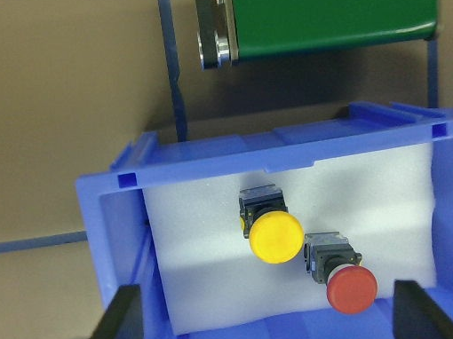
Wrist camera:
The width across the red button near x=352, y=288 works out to 4 cm.
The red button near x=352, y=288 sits 31 cm from the camera.
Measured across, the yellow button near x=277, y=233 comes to 4 cm.
